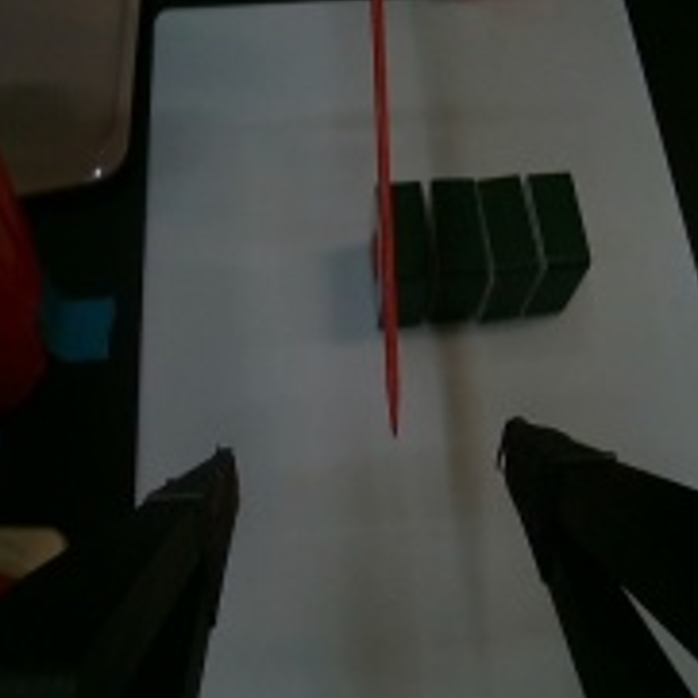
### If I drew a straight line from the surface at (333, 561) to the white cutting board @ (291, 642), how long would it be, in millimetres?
30

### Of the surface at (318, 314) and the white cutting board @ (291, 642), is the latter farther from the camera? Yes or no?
no

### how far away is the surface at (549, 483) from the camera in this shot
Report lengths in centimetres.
12.1

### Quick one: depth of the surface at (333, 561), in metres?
0.252

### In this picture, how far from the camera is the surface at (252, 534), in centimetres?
25.6

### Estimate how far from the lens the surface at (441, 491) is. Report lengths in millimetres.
262

